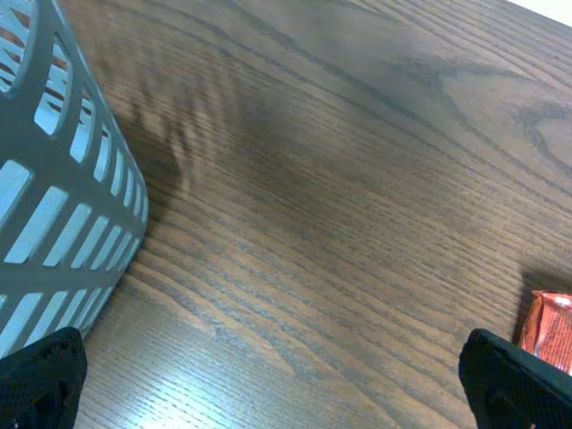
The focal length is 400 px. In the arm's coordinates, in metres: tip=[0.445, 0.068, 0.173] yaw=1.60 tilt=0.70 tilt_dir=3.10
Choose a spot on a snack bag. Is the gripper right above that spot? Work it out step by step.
Snack bag: at (568, 326)
Where the gripper would land: (254, 325)
Gap right in the picture: about 0.197 m
Gap up in the picture: about 0.000 m
Picture right, in the arm's axes = (cos(yaw), sin(yaw)) = (cos(1.60), sin(1.60)) = (-0.029, 1.000)
Picture up, in the arm's axes = (-sin(yaw), cos(yaw)) = (-1.000, -0.029)
Move = gap right * picture right + gap up * picture up = 0.197 * (-0.029, 1.000) + 0.000 * (-1.000, -0.029) = (-0.006, 0.197) m
Target = tip + move = (0.445, 0.068) + (-0.006, 0.197) = (0.439, 0.265) m
Distance to move = sqrt((-0.006)^2 + 0.197^2) = 0.197 m
Lined up (within 0.02 m)? 0.197 >= 0.02, so no
